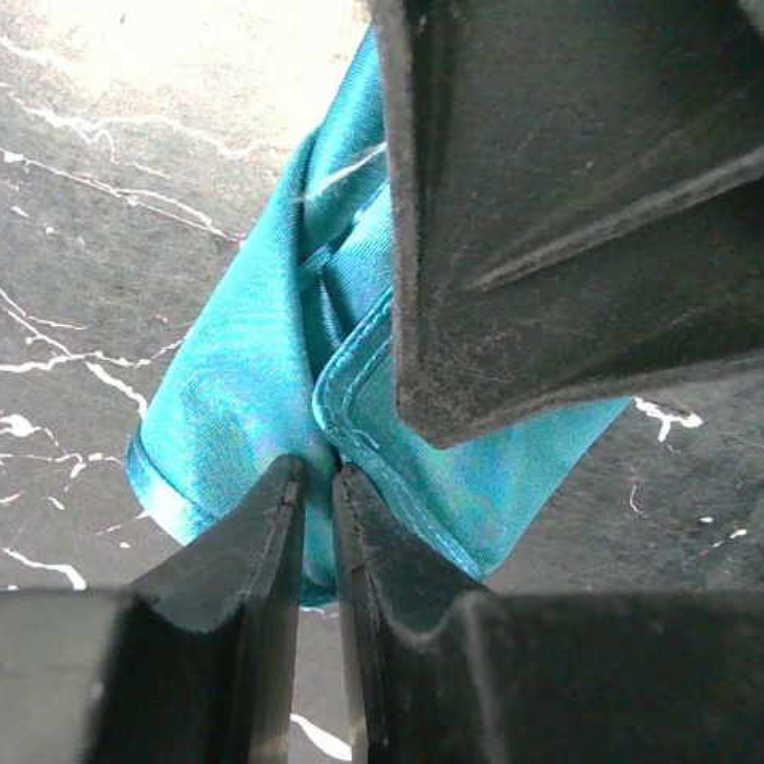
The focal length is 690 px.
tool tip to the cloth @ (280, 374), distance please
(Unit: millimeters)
22
